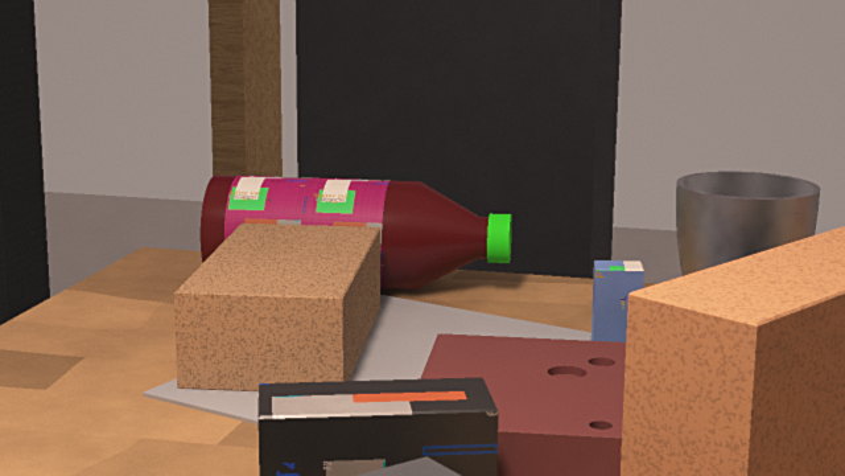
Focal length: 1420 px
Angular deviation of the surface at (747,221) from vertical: 2°
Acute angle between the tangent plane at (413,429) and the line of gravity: 0°
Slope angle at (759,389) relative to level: 90°
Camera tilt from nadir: 76°
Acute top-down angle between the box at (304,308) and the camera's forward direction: 5°
